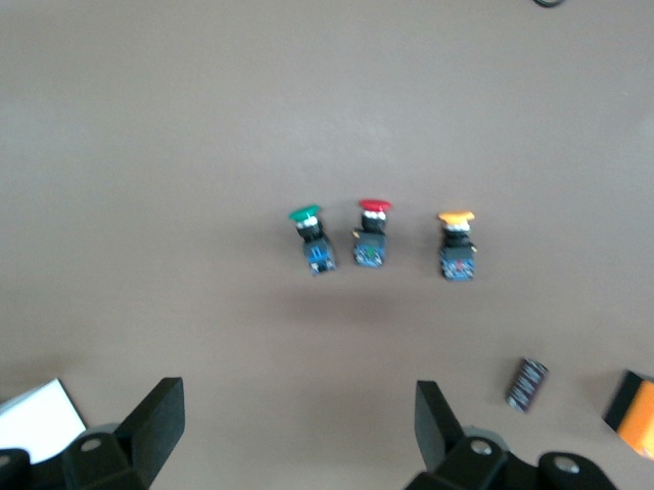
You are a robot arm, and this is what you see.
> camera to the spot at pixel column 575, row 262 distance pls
19.0 in.
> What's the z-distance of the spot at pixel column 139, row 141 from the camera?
19.2 in.
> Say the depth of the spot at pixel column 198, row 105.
18.7 in.
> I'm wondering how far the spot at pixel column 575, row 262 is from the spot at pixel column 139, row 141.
22.0 in.
